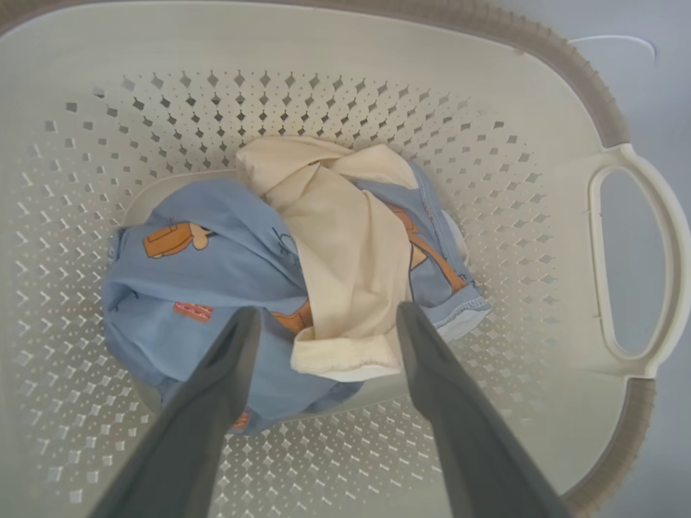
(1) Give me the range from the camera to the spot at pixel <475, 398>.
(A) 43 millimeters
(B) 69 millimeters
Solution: B
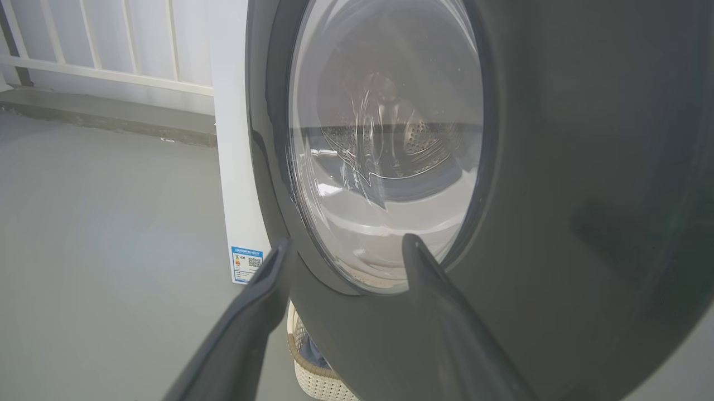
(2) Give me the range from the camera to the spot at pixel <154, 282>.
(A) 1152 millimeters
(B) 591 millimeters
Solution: B
